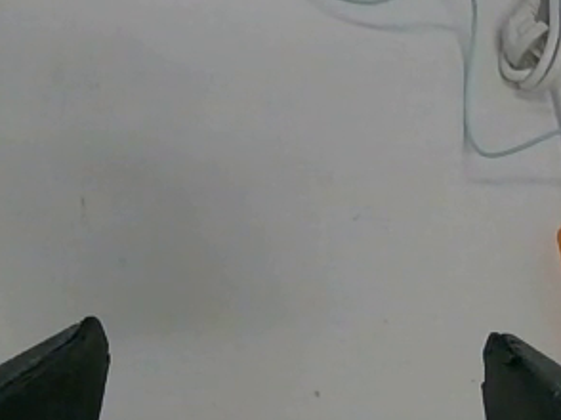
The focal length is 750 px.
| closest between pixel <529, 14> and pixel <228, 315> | pixel <228, 315> |
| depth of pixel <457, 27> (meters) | 0.535 |
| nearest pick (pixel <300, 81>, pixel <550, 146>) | pixel <300, 81> |
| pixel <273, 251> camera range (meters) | 0.429 |
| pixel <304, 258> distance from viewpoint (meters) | 0.436 |
